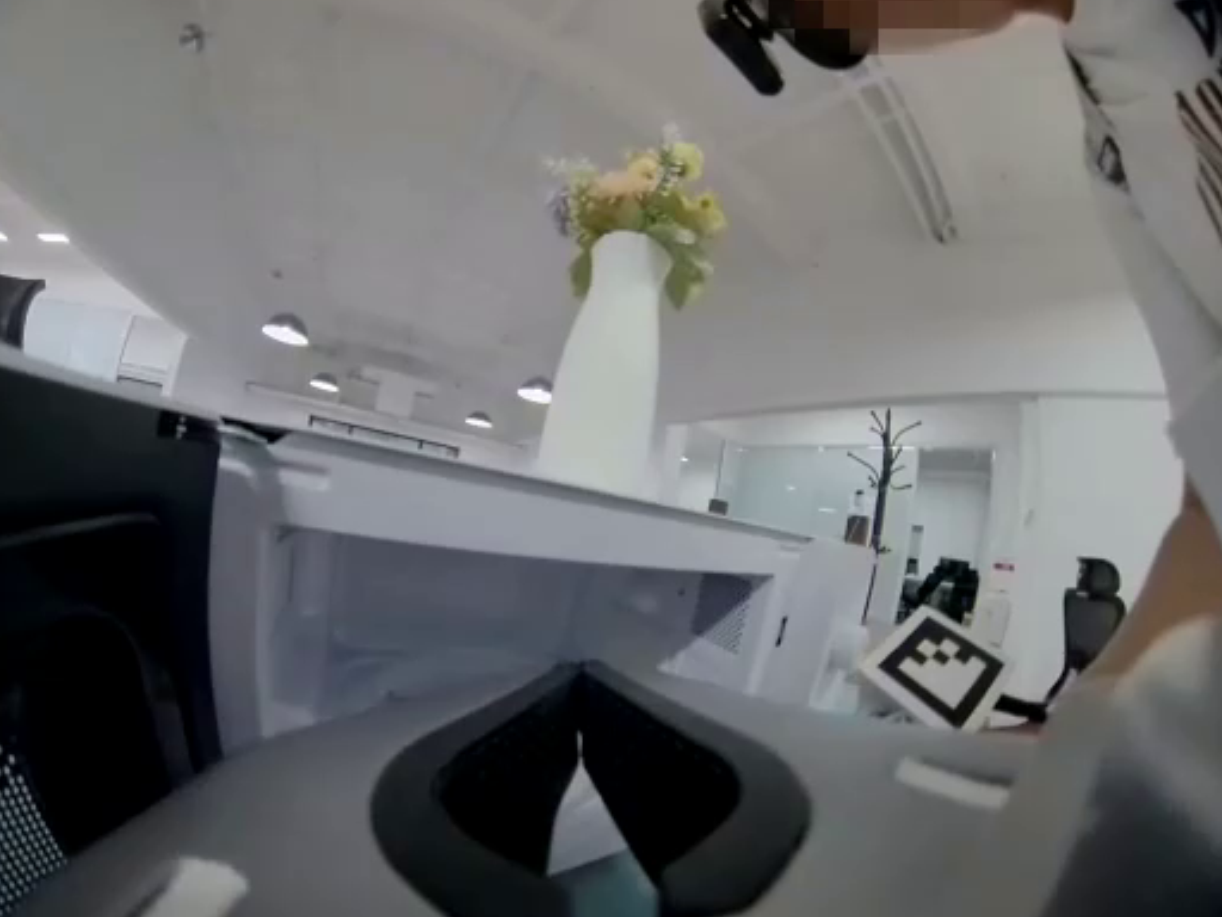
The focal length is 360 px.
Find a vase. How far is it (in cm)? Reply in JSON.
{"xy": [600, 421], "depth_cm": 28.0}
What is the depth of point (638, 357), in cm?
28.9
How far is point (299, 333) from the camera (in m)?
3.06
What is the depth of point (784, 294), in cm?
273.5
